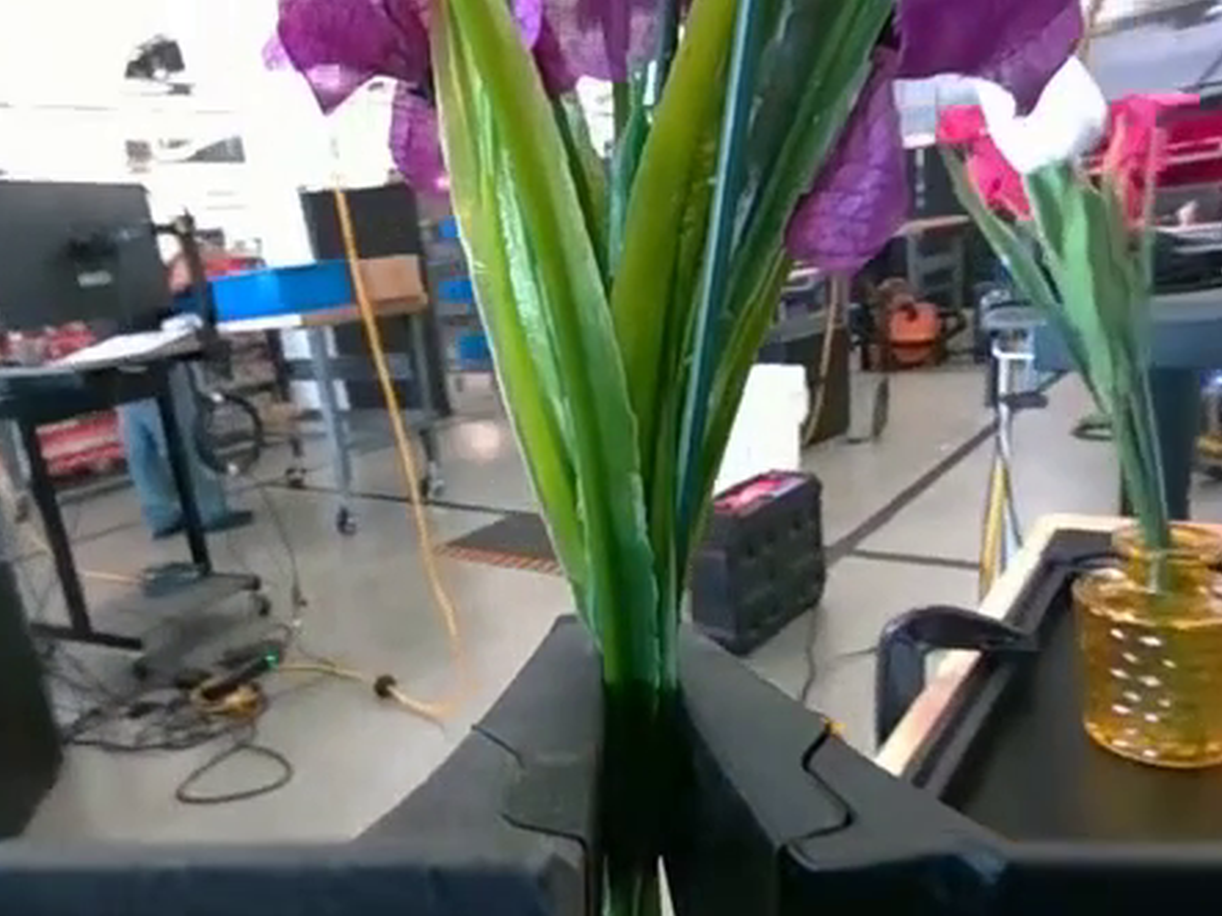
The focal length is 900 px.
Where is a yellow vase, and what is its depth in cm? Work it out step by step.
Position in the image: (1173, 619)
Edges: (1169, 550), (1169, 765)
Size in pixels = 765 − 550 = 215 px
Real size ≈ 9.9 cm
Depth = focal length × real size ÷ size in pixels = 900 × 9.9 ÷ 215 = 41.4 cm
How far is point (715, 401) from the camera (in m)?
0.093
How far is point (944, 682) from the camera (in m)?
0.481
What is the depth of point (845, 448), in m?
4.163
